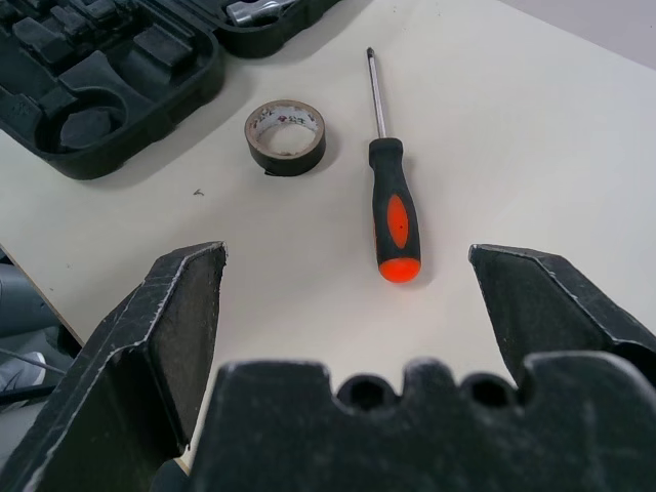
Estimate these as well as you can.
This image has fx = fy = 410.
I'm checking: point 506,272 further than 0.04m from the camera? Answer yes or no.
=> Yes
Along the viewing direction, how far away is point 484,253 (m)?
=> 0.095m
How far off is point 54,16 from whoever took this picture (m)?
=> 0.319m
What's the depth of point 57,85 in this frame (m)?
=> 0.294m
Tell me which of point 53,297 and point 166,200 is more distant from the lens.
=> Point 166,200
